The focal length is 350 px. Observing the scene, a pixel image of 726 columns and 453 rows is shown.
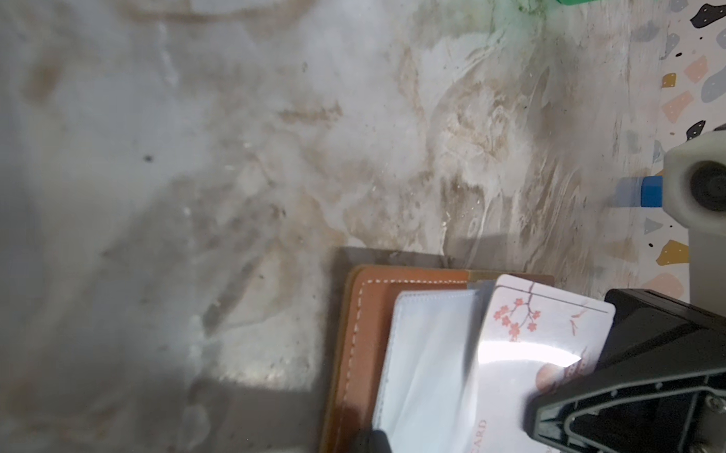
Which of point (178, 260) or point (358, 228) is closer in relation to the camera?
point (178, 260)

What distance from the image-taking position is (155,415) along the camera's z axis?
0.062 metres

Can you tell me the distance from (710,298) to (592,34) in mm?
177

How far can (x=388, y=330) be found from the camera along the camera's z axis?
0.095 m

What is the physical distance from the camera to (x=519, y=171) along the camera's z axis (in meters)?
0.173

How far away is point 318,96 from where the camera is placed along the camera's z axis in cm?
8.5

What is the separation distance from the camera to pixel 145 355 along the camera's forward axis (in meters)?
0.060

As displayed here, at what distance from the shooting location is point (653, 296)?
17.5cm

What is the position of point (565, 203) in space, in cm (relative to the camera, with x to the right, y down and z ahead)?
(13.4, -1.3, 23.0)

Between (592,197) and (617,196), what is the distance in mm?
114

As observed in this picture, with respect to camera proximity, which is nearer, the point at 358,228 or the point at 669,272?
the point at 358,228

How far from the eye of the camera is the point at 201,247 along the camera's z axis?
67 mm

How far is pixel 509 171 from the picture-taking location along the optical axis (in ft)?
0.538

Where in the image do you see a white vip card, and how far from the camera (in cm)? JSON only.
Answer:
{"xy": [521, 355], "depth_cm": 12.6}

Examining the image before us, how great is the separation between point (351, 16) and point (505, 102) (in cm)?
9.2

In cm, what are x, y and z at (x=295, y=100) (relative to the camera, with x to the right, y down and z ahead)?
(-1.5, -2.6, 8.1)

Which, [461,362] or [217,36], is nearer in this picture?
[217,36]

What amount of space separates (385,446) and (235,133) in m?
0.075
